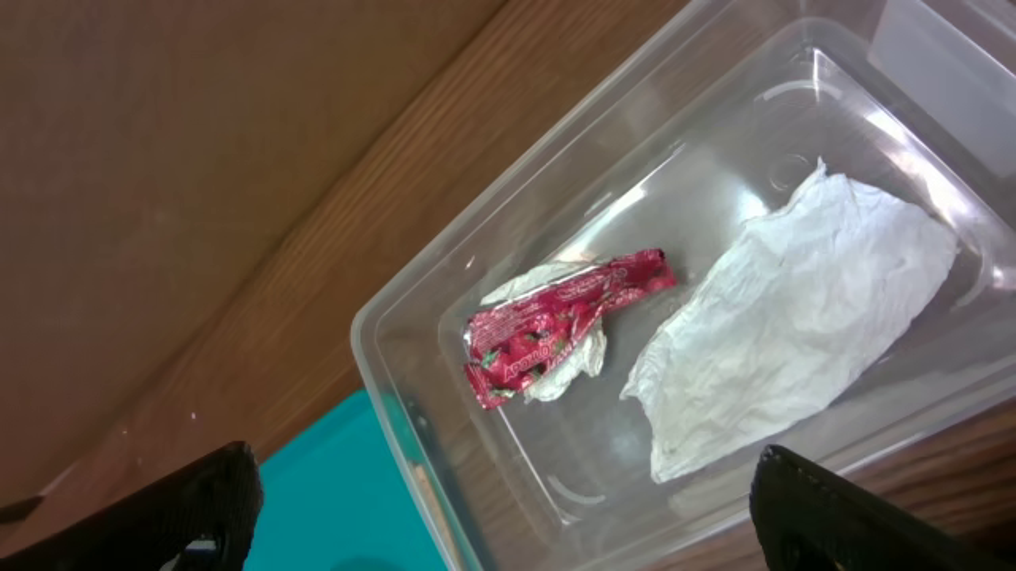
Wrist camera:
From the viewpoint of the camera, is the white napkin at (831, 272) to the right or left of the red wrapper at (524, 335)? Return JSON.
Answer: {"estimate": "right"}
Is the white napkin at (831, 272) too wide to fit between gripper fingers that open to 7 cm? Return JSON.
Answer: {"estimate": true}
